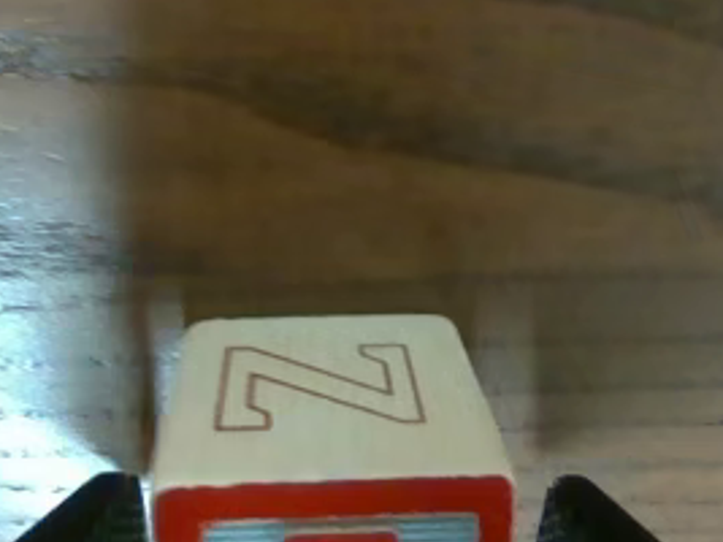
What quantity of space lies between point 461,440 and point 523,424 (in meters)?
0.033

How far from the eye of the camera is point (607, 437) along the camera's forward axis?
10.8cm

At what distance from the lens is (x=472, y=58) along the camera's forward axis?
89mm

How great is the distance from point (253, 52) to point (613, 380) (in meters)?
0.056

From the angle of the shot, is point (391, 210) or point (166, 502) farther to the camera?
point (391, 210)

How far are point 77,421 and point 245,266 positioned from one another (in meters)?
0.027

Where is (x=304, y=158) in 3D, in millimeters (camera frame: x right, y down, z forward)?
(-6, -12, 91)

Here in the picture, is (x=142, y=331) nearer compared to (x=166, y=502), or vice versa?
(x=166, y=502)

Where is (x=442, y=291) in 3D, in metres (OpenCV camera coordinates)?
(0.009, 0.002, 0.098)

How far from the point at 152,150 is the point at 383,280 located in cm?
2.8

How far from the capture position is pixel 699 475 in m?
0.111

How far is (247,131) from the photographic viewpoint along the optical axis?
0.090 metres

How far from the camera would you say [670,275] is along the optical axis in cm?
10.0

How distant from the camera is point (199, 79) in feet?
0.286

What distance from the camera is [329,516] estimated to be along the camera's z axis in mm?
72

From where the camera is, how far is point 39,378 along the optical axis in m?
0.098

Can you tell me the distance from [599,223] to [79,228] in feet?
0.184

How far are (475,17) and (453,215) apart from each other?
0.021 metres

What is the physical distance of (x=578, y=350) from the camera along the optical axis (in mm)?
103

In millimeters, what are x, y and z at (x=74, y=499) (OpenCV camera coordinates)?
(-28, 22, 85)

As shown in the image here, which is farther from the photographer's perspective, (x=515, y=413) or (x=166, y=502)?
(x=515, y=413)
